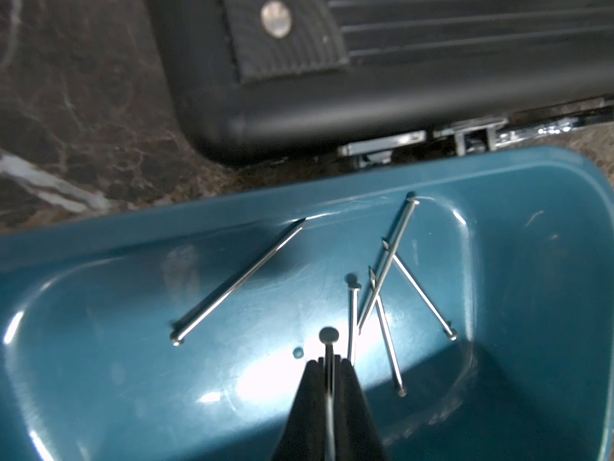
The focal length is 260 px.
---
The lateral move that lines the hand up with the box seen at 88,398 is 10.2 cm left.
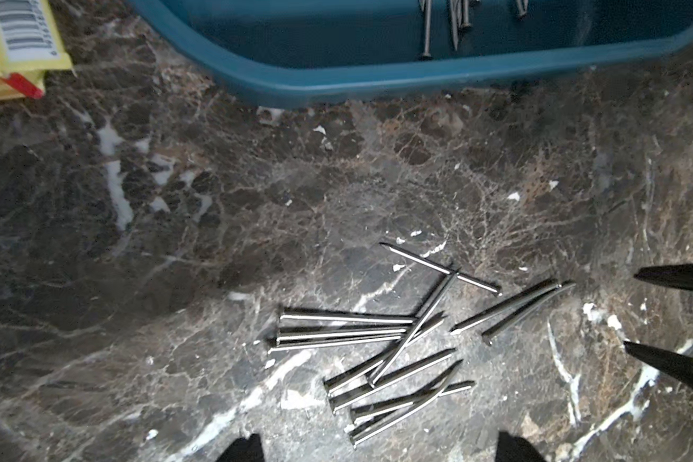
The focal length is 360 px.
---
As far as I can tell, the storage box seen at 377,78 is 10.7 cm from the camera.
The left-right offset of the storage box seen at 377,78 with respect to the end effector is 0.1 cm left.
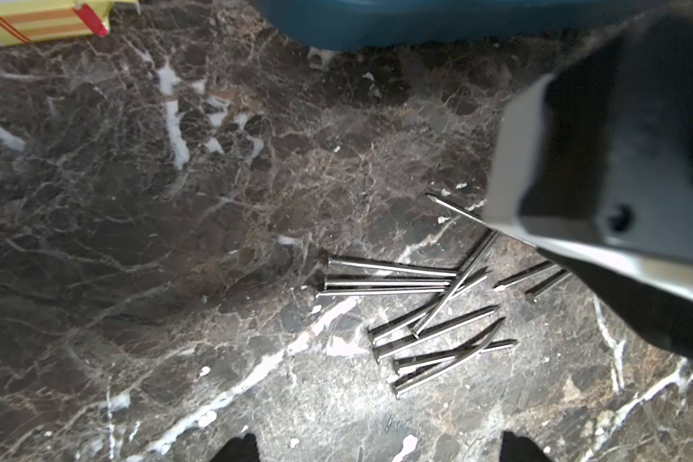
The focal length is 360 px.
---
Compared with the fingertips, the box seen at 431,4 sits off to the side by 1.5 cm right.
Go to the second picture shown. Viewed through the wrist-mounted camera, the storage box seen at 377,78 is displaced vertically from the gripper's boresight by 8.3 cm up.
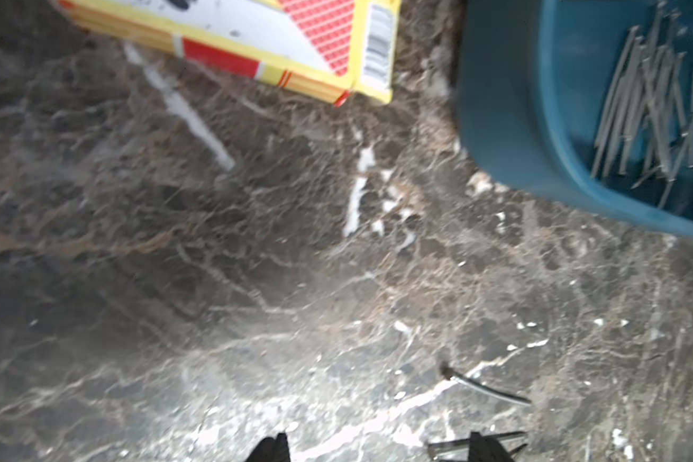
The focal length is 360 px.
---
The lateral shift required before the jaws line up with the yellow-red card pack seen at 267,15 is 3.9 cm left.
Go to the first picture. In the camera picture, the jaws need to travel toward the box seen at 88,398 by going down.
